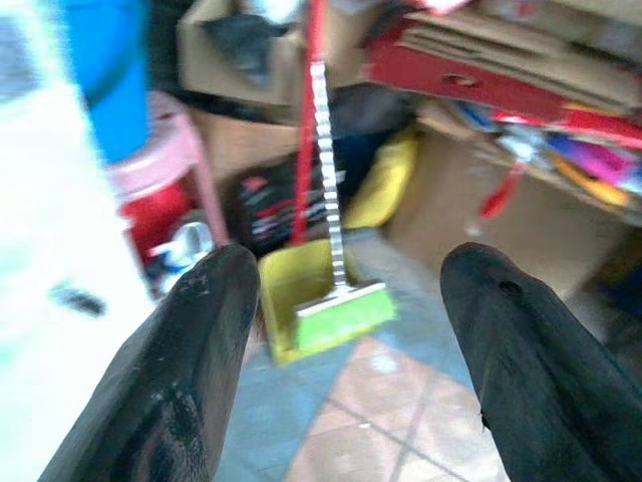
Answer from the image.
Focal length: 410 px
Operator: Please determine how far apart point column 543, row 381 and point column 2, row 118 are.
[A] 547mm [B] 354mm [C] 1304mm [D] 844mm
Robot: B
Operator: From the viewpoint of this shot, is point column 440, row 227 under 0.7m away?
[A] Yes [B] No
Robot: B
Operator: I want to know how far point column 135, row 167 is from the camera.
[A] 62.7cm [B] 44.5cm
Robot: A
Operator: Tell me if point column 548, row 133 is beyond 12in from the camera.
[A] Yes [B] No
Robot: A
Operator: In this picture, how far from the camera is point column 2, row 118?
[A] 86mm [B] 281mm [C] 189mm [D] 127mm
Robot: B
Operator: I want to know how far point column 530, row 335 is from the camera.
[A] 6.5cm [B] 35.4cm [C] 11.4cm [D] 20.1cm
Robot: A
